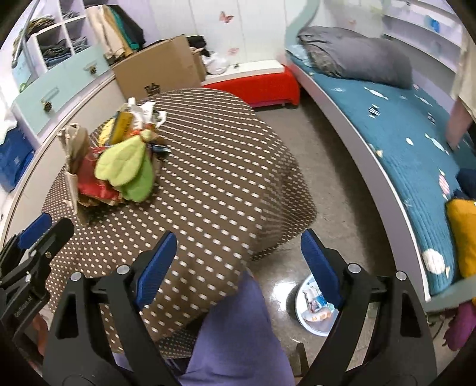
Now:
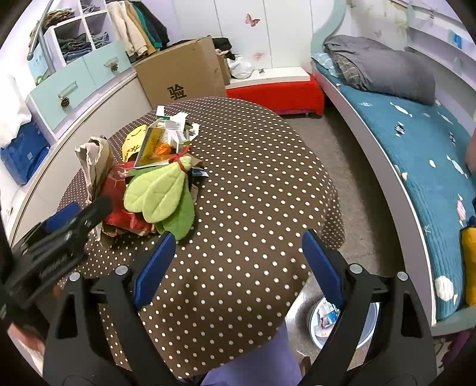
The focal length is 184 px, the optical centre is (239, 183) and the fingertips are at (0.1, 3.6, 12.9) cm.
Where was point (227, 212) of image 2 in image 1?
[186, 180]
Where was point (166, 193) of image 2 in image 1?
[127, 160]
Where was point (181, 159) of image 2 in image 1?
[142, 132]
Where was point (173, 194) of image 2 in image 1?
[134, 161]
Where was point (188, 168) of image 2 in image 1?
[147, 139]
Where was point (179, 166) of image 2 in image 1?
[140, 137]
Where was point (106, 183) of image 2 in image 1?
[83, 163]
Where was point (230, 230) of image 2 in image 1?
[189, 196]
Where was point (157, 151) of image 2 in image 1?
[128, 135]
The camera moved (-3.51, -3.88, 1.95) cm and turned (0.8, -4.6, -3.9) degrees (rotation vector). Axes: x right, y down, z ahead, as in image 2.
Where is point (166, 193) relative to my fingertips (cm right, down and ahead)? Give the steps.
Match in image 1: (127, 160)
Lens distortion: too large to triangulate
Depth ≈ 15.9 cm
Right of the camera ≈ -6.7 cm
Down from the camera ≈ 1.0 cm
From the fingertips = (right, down, depth) − fingertips = (-6.7, 1.0, 15.9) − (0.1, 3.6, 12.9) = (-6.8, -2.6, 3.0) cm
Would the fingertips close on that exact spot? no
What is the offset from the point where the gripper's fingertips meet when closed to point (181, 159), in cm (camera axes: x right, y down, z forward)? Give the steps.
Match in image 1: (142, 132)
Lens distortion: too large to triangulate
Depth ≈ 17.3 cm
Right of the camera ≈ -5.7 cm
Down from the camera ≈ -2.3 cm
From the fingertips = (right, down, depth) − fingertips = (-5.7, -2.3, 17.3) − (0.1, 3.6, 12.9) = (-5.8, -5.9, 4.4) cm
Would the fingertips close on that exact spot? no
